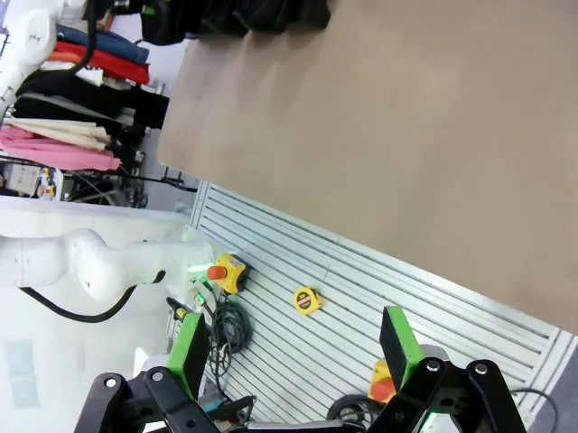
Is the distance from the camera to the yellow tape measure at (306, 300) smaller than the distance from the camera to pixel (116, 85)? Answer yes or no.
Yes.
What's the depth to pixel (329, 348)? Roughly is fine.
Looks like 27 inches.
Please report the distance between the lens and pixel (532, 117). Roughly is fine.
Estimated at 14 inches.
Estimate how far from the lens pixel (330, 121) is. Roughly is fine.
Around 22 inches.
